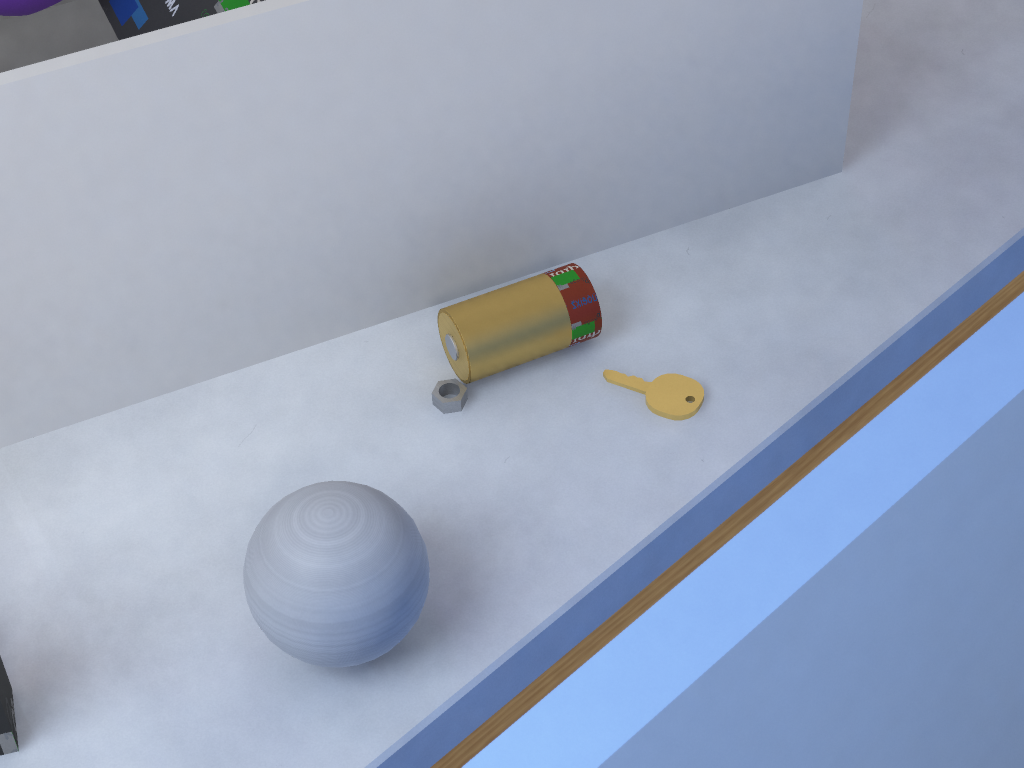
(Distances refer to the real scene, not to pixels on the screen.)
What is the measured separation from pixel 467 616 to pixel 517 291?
147 millimetres

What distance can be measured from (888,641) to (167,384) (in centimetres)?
39.8

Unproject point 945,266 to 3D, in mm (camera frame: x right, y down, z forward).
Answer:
(191, -52, 850)

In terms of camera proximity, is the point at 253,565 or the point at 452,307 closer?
the point at 253,565

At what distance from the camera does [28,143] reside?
2.286ft

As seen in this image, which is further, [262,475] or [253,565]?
[262,475]

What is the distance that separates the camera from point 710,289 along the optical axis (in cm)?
84.3

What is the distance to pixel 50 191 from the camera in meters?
0.71

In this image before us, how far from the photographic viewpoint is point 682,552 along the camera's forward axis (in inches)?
30.42

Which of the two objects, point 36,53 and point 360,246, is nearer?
point 360,246

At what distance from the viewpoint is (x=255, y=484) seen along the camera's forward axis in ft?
2.52

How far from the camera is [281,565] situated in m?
0.67

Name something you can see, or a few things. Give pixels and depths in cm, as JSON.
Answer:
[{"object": "ball", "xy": [336, 574], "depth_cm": 66.1}, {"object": "key", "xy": [664, 393], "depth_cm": 79.5}]

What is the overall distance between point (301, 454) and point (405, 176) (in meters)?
0.12

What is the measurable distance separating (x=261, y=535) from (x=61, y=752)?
0.345 ft

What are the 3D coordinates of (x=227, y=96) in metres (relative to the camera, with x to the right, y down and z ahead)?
(-0.106, -0.107, 0.720)

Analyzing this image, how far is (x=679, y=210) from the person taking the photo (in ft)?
2.84

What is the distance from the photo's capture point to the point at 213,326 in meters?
0.79
